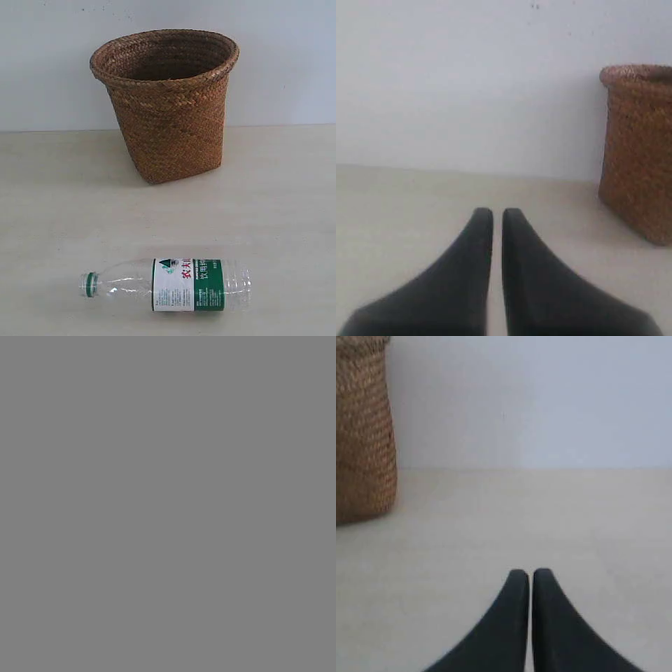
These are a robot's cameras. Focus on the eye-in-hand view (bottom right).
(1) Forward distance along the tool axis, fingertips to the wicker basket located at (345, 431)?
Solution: 13.9 in.
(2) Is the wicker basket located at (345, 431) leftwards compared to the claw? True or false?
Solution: True.
